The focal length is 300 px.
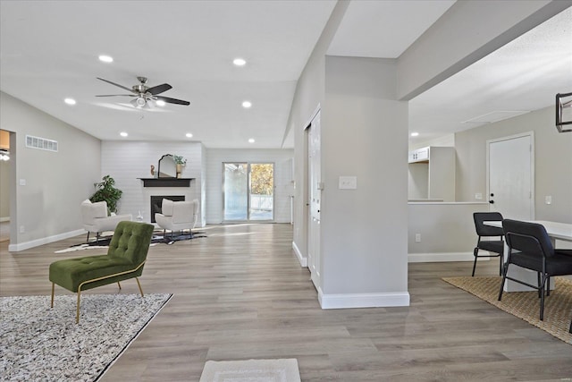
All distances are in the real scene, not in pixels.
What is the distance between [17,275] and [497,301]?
5.82 meters

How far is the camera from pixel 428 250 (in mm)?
4699

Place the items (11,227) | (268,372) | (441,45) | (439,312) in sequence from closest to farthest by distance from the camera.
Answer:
(268,372)
(441,45)
(439,312)
(11,227)

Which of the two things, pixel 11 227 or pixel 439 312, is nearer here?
pixel 439 312

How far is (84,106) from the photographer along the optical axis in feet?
19.8

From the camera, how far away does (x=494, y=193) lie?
19.1 feet

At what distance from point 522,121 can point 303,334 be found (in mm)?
5485

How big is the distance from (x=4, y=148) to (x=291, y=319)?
10.2 m

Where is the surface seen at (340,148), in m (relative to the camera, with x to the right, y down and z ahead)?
(0.54, -0.42, 2.92)

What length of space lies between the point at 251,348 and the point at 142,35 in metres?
3.28

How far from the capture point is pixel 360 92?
2.93 meters

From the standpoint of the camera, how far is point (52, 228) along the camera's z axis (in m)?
6.55

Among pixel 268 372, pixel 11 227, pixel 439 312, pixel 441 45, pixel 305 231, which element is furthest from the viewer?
pixel 11 227

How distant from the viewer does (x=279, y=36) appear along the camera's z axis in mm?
3189

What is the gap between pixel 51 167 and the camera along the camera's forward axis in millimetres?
6492

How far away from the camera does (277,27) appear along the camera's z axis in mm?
2996

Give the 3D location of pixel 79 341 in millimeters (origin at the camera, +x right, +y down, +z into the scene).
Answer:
(-1554, 1132, 2254)

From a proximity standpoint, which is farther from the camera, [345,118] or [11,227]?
[11,227]

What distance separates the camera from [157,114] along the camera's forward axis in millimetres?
6543

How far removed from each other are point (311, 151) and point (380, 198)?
1.27m

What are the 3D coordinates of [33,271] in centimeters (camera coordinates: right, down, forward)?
(-355, 113, 421)

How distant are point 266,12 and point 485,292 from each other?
369 centimetres

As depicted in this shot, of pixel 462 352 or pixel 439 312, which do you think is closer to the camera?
pixel 462 352
